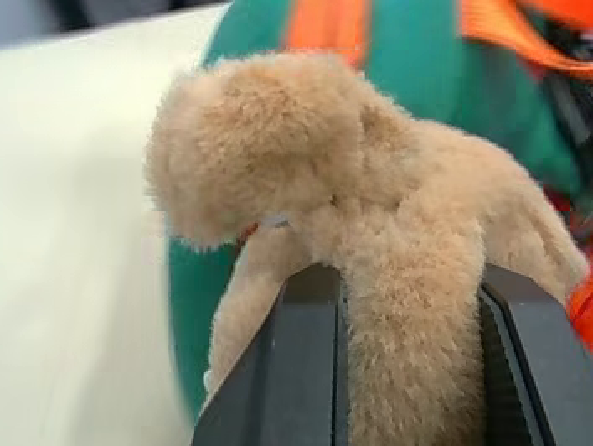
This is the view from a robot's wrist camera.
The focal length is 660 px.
Tell me the depth offset from the spot at pixel (176, 193) to the spot at pixel (560, 91). A rough figure will do. Tell me briefly. Estimated 5 inches.
Quick one: depth of the spot at pixel (377, 300)? A rough figure will do. Answer in a sentence. It's roughly 3 inches from the lens.
What distance separates the spot at pixel (384, 299) from the camera? A rough figure will do. Answer in a sentence. The depth is 3 inches.
Let me check the distance from the spot at pixel (476, 195) to the spot at pixel (545, 155). A rough figure will do. Tell me briefly. Straight line: 5 inches.
